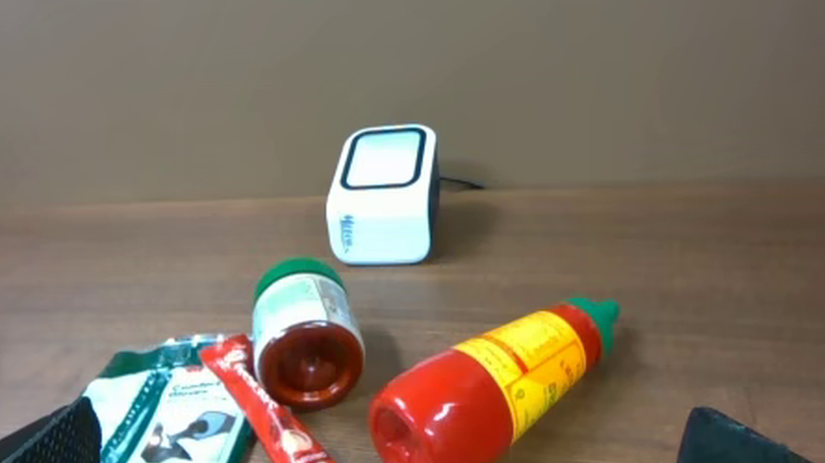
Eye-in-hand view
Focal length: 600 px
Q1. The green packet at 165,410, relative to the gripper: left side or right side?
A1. Left.

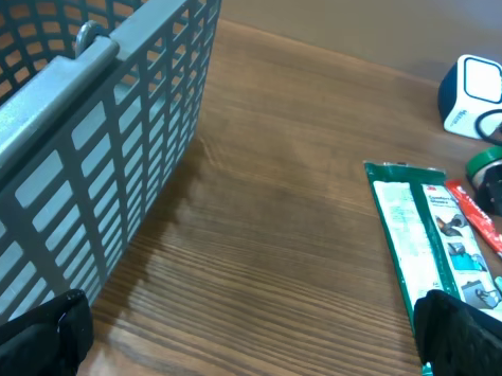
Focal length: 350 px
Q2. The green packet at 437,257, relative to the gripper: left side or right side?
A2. Right.

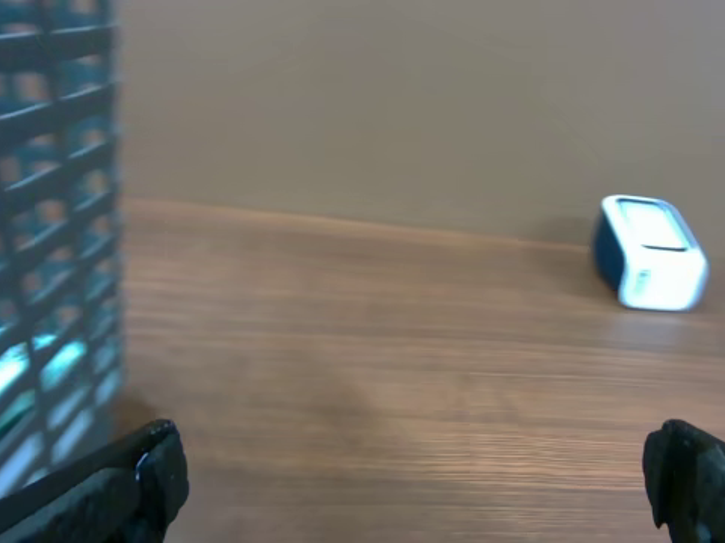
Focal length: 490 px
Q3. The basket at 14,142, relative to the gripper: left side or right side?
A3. Left.

